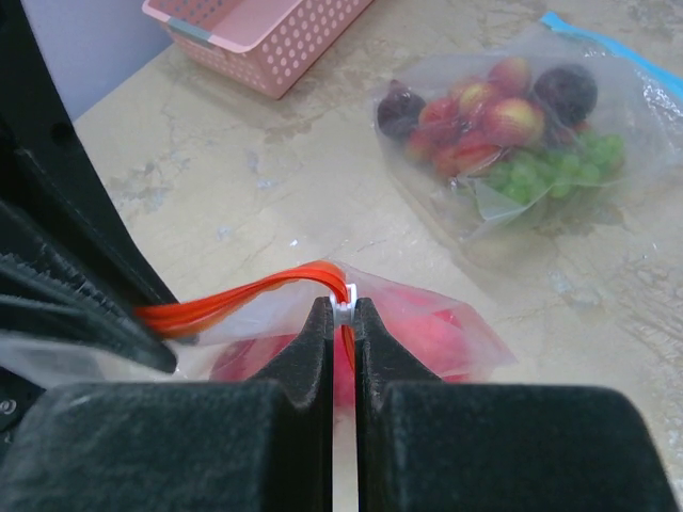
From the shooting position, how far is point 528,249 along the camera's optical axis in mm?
364

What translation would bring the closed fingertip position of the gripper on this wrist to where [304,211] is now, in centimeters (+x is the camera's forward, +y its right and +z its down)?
(28.5, -4.4, -6.8)

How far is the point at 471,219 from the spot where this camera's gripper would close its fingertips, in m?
0.216

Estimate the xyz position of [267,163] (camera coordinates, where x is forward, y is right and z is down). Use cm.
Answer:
(47.4, -9.2, -11.1)

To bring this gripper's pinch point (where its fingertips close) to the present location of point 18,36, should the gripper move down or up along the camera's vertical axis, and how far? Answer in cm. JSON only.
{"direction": "up", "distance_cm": 7.5}

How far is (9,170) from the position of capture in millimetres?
118

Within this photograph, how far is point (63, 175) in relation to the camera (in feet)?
0.405

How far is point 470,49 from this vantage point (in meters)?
0.477

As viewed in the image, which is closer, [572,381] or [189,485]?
[189,485]

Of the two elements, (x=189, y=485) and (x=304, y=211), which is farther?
(x=304, y=211)

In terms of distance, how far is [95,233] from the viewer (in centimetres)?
13.0

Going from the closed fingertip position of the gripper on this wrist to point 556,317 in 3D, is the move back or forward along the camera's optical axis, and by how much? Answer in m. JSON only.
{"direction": "forward", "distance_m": 0.185}

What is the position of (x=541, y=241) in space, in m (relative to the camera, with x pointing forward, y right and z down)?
(0.364, 0.168, -0.018)

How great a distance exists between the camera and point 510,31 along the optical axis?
47.4 centimetres

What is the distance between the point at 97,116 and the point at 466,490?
701 millimetres

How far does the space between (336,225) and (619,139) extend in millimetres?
258

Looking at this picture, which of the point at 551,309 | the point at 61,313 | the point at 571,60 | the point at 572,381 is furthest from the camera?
the point at 571,60

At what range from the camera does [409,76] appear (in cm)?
41.8

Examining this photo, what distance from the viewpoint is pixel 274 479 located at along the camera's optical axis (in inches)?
1.48

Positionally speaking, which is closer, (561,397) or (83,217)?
(561,397)

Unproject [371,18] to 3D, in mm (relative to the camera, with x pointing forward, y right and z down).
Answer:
(538, 30, -315)

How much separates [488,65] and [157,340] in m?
0.371

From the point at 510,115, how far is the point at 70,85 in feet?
1.978

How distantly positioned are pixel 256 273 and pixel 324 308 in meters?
0.299

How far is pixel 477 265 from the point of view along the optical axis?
1.208 ft

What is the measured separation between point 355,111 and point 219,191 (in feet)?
0.590

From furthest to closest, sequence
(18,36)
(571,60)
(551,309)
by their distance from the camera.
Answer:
1. (571,60)
2. (551,309)
3. (18,36)
